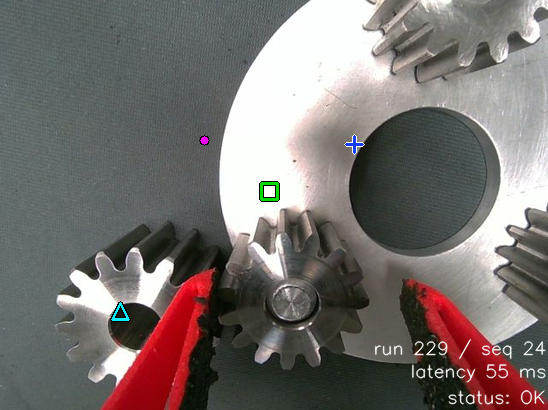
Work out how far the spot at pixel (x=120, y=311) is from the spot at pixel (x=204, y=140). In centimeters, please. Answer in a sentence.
They're about 6.2 cm apart.
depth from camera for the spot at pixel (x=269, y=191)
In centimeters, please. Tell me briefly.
10.6 cm from the camera.
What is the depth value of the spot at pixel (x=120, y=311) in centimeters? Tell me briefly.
Estimated at 10.2 cm.
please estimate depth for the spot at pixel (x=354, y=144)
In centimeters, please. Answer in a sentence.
I'd estimate 10.5 cm.
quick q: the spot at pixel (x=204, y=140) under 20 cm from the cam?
Yes
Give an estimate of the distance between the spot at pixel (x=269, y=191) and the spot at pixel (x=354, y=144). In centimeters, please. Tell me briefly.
Approximately 3.1 cm.
